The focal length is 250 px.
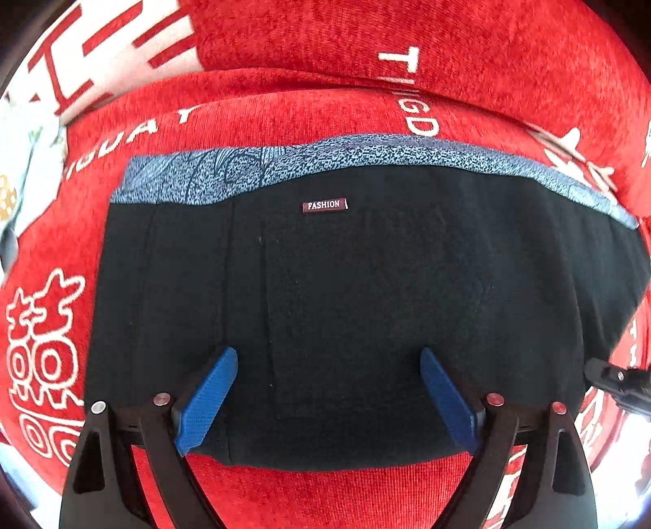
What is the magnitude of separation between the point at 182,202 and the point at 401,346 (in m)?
0.16

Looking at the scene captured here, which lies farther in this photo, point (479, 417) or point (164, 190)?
point (164, 190)

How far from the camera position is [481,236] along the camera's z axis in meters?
0.13

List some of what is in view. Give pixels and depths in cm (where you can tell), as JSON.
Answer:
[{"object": "blue speckled waistband", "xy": [366, 157], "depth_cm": 14.8}, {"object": "light patterned cloth", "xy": [16, 191]}, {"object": "red blanket", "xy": [326, 497]}]

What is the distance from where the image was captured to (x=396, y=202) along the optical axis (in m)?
0.14

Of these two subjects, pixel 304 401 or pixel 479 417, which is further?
pixel 304 401

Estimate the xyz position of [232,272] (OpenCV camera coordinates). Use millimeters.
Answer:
(-49, -2, 130)

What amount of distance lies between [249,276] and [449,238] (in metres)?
0.11

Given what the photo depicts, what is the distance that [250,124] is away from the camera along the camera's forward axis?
0.16m

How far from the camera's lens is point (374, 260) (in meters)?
0.13

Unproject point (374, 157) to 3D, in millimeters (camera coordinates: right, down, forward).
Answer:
(33, -77, 148)

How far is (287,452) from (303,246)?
108mm

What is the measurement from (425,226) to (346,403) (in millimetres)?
103

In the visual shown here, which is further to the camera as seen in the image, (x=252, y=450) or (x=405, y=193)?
(x=405, y=193)

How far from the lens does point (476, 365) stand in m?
0.11

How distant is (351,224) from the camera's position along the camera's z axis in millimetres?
135

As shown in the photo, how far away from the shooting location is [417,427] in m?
0.10

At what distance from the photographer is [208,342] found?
0.389 ft
